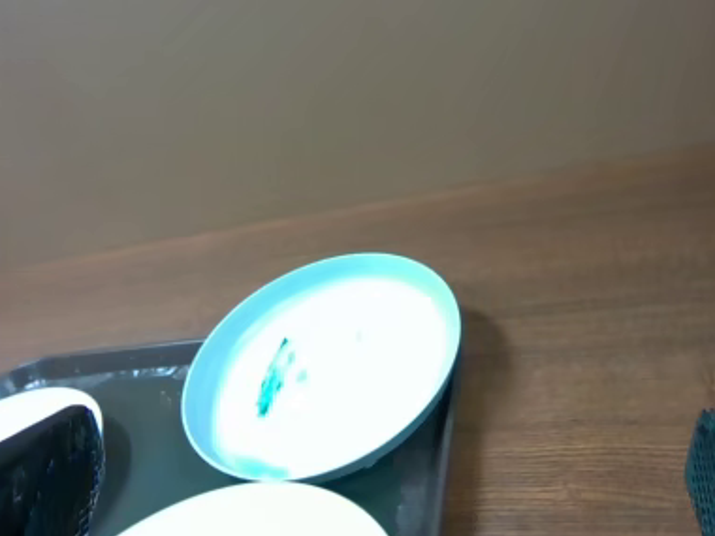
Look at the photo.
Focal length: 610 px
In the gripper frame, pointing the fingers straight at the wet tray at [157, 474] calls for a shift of 145 mm left and 225 mm down.
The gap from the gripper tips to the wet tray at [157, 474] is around 330 mm.
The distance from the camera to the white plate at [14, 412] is 434 mm.
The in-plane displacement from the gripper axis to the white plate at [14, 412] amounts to 276 mm left and 240 mm down.
